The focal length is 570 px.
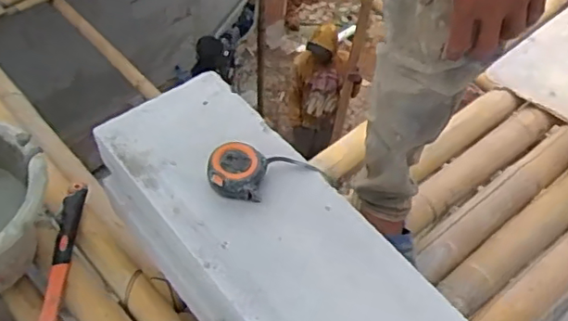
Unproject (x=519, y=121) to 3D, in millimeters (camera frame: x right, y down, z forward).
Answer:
(476, -77, 1158)

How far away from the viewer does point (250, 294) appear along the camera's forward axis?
25.46 inches

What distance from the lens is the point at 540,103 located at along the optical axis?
1.17 meters

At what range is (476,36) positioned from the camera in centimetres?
53.9

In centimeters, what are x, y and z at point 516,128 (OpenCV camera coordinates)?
(46.8, -6.3, 115.1)

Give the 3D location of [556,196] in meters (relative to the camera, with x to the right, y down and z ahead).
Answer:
(0.503, 0.067, 1.052)

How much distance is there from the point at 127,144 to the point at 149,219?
10.4cm

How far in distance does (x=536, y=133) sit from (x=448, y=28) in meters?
0.70

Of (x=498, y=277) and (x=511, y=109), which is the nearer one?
(x=498, y=277)

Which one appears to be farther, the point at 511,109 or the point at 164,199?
the point at 511,109

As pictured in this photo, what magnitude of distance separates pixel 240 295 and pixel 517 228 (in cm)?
59.7

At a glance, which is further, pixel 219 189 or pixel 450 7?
pixel 219 189

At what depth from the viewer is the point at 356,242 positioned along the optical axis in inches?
27.54

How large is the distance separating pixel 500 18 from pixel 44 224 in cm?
67.5

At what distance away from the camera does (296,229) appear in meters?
0.70

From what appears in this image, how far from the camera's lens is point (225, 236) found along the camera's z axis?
0.69m

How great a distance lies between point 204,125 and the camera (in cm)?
78.7

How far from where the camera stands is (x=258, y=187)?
708mm

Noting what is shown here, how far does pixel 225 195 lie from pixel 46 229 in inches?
12.83

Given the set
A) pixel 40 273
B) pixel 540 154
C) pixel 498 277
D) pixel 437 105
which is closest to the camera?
pixel 437 105

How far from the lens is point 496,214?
1024mm

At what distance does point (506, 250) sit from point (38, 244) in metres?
0.75

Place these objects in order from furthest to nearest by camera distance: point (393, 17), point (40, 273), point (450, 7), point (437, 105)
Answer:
point (40, 273) → point (437, 105) → point (393, 17) → point (450, 7)
